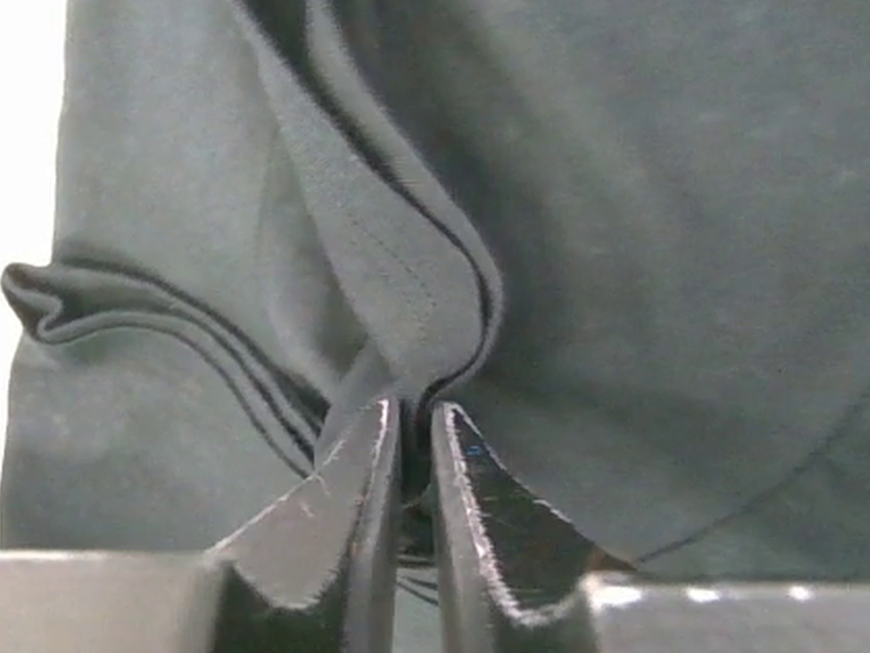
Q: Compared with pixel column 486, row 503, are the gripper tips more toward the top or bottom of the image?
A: Top
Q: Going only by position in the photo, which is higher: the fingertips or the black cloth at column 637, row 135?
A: The black cloth at column 637, row 135
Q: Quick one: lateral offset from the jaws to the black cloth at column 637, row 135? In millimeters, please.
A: Right 37 mm
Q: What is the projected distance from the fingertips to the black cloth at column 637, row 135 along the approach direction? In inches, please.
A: About 1.1 in
